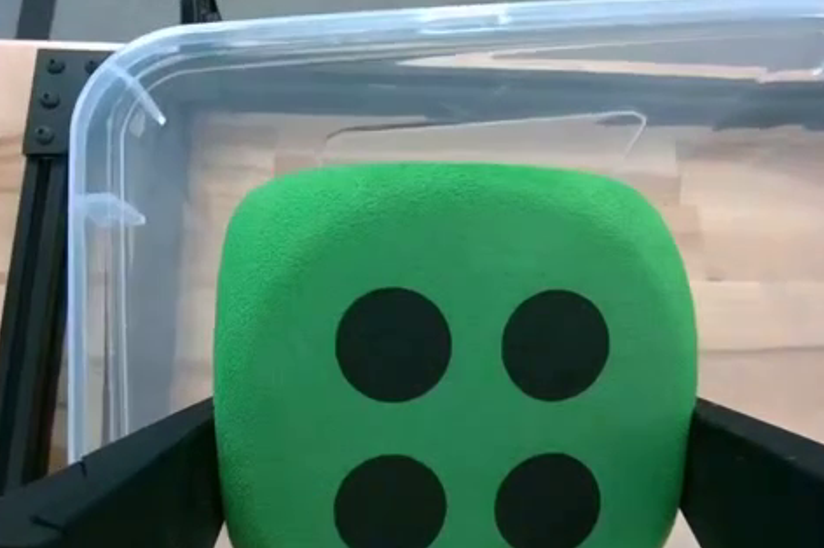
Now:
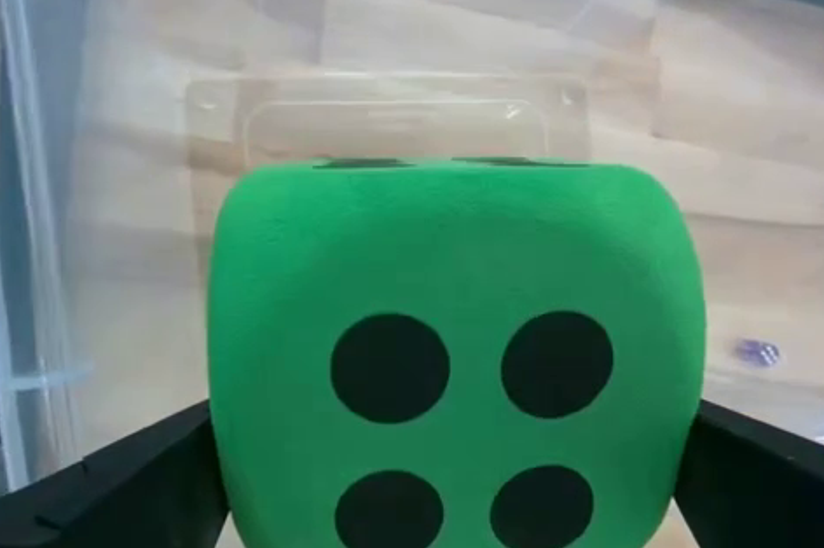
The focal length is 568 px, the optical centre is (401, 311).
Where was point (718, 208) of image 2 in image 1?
[796, 338]
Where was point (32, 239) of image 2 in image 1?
hidden
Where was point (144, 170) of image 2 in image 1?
hidden
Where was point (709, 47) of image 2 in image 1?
[744, 189]
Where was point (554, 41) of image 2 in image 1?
hidden
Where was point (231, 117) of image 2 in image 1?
hidden
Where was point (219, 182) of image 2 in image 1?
hidden
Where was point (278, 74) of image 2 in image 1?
hidden
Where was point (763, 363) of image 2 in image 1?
out of view
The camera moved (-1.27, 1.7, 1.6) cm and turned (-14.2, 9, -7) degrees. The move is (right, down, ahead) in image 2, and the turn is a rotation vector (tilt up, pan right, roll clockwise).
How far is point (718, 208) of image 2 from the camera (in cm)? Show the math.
Same point in image 1: (796, 338)
Lens distortion: small
With the camera's turn undone = (796, 338) rotated by (14.2, -9, 7) degrees = (681, 239)
Disparity in x = 681 - 718 = -37 px
Pixels from centre = 681 - 401 = 280 px
Depth = (focal length * move right - pixels from centre * move ahead) / disparity = (568 * (-1.27) - 280 * 1.6) / (-37) = (-721.36 - 448) / (-37) = -1169.36 / (-37) = 31.6 cm
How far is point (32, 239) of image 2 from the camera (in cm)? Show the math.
Same point in image 1: hidden, so can't triangulate
Depth: about 24.2 cm
